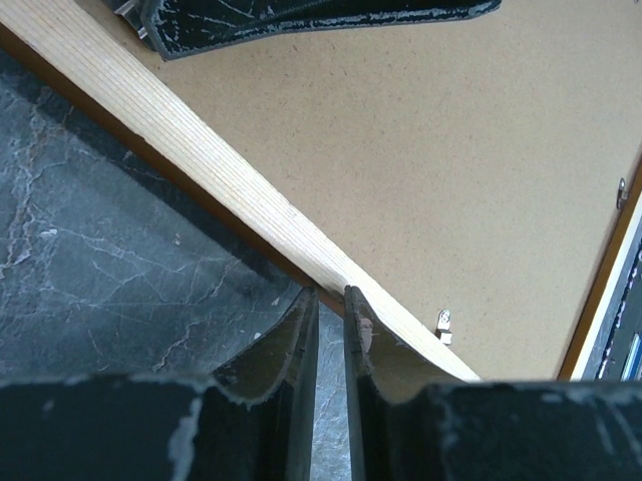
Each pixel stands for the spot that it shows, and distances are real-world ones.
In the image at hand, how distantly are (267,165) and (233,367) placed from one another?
2.95 inches

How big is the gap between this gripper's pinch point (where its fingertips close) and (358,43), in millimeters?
92

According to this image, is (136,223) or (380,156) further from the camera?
(380,156)

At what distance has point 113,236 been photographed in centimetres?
12.5

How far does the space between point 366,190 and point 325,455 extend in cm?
10.9

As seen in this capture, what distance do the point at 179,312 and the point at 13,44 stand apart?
81mm

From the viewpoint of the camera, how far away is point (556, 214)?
25.4cm

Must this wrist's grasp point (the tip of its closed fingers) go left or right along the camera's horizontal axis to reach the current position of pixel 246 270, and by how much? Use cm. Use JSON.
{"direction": "left", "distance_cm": 2.9}

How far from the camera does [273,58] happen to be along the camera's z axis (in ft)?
0.450

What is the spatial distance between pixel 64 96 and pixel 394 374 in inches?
4.23

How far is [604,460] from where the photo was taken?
2.9 centimetres

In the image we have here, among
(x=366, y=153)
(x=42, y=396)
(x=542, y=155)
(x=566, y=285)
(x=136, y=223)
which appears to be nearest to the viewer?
(x=42, y=396)

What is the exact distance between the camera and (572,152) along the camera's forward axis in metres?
0.258

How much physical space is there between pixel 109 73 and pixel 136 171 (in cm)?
3.2

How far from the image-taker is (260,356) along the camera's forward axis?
0.285ft

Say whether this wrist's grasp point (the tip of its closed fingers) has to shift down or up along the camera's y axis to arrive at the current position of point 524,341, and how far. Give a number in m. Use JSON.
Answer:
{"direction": "down", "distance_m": 0.039}

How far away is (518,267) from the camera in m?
0.234

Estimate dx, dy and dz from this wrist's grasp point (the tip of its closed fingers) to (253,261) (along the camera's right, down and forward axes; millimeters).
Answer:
(-26, -12, 2)

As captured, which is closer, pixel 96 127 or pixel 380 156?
pixel 96 127

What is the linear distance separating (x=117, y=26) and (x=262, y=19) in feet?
0.132

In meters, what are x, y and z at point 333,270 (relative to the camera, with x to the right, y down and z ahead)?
(0.004, 0.010, 0.149)

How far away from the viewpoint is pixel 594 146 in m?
0.275

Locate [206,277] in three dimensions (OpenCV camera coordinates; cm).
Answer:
(-3.7, 1.2, 14.2)

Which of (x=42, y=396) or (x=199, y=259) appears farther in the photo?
(x=199, y=259)

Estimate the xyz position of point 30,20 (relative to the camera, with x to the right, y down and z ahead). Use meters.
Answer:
(-0.062, -0.047, 0.094)

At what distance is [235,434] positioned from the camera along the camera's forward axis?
1.42 inches

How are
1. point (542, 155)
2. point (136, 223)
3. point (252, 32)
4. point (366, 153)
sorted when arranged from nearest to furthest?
point (252, 32) < point (136, 223) < point (366, 153) < point (542, 155)
